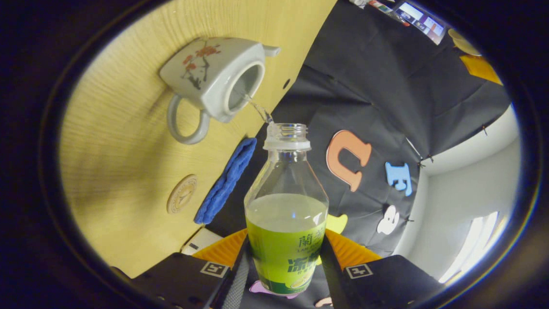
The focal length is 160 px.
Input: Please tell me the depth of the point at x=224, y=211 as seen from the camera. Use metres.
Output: 0.635 metres.
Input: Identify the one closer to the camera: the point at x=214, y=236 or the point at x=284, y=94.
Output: The point at x=214, y=236.
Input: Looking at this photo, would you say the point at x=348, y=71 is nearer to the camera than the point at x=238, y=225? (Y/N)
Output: N.
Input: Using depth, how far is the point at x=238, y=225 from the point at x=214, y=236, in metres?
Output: 0.134 metres.
